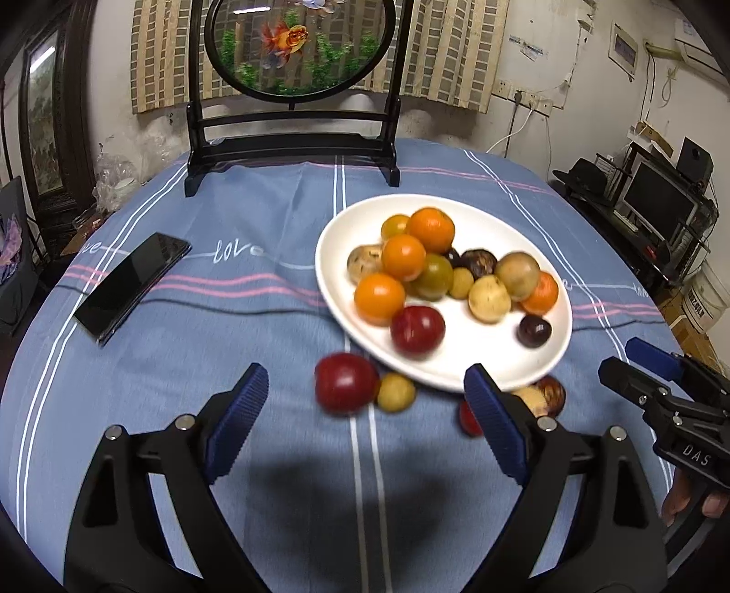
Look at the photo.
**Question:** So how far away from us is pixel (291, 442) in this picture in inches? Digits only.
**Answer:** 6.0

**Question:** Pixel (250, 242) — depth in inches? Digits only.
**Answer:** 10.4

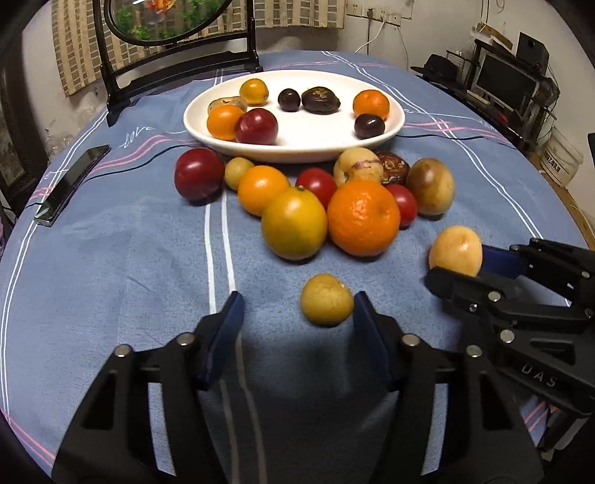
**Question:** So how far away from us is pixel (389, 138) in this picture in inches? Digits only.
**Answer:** 6.9

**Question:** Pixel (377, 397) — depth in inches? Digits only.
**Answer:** 3.5

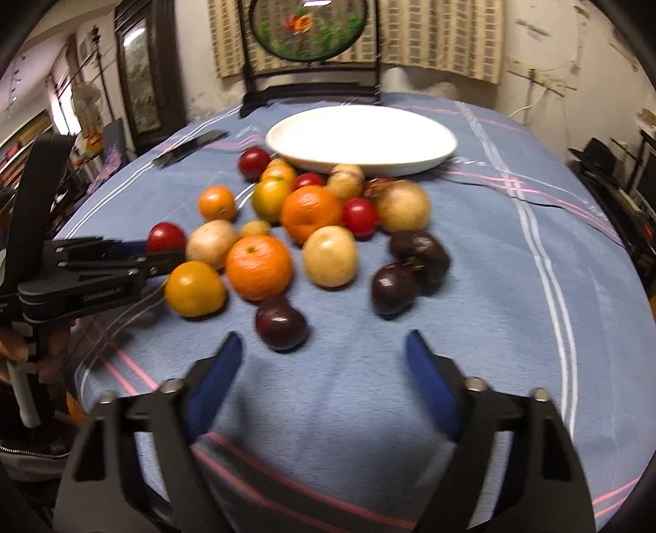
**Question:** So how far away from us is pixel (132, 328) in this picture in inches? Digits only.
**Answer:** 5.7

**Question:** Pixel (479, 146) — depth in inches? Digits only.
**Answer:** 12.5

